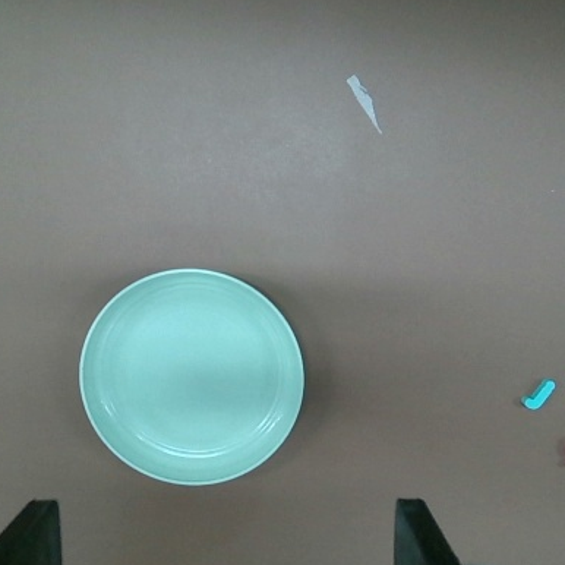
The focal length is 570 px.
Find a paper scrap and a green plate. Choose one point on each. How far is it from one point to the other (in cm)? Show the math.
Paper scrap: at (353, 79), depth ≈ 48.3 cm
Green plate: at (191, 371), depth ≈ 51.9 cm
Gap in the image plane ≈ 29.1 cm
Depth gap = 51.9 − 48.3 = 3.6 cm
Straight-line distance = √(gap in the image plane² + depth gap²) = √(29.1² + 3.6²) = 29.3 cm
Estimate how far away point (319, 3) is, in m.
0.474
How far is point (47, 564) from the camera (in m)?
0.143
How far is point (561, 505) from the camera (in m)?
0.543
